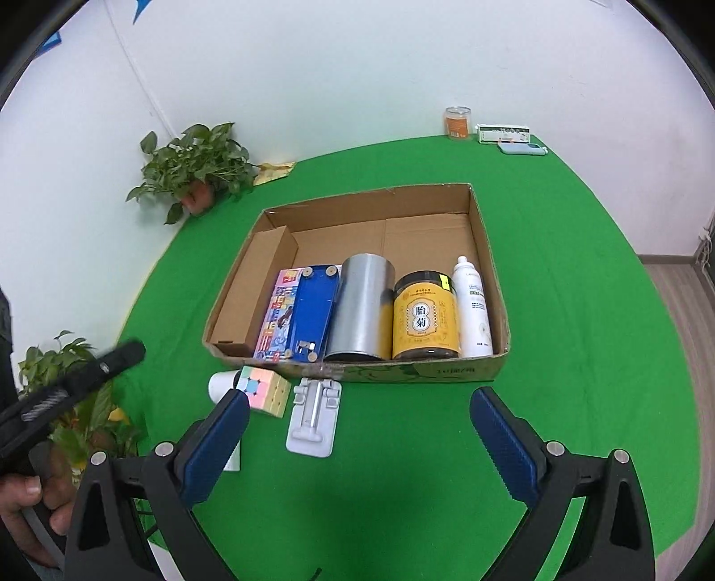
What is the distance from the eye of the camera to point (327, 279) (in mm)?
444

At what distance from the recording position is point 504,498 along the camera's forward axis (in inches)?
9.71

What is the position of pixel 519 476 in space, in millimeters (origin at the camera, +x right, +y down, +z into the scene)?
(53, 56, 67)

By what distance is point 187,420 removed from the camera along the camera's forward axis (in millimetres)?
415

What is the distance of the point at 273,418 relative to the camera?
1.271 ft

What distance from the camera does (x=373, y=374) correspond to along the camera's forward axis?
0.362 metres

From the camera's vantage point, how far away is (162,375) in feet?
1.641

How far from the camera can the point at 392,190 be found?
52.8cm

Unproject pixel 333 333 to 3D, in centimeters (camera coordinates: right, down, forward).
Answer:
(-3.5, 3.5, 37.3)

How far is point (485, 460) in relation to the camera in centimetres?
28.6

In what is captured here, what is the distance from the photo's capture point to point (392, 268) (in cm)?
43.2

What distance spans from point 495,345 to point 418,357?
0.359 ft

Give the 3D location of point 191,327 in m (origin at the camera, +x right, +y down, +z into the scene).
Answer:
(-0.390, 0.046, 0.552)
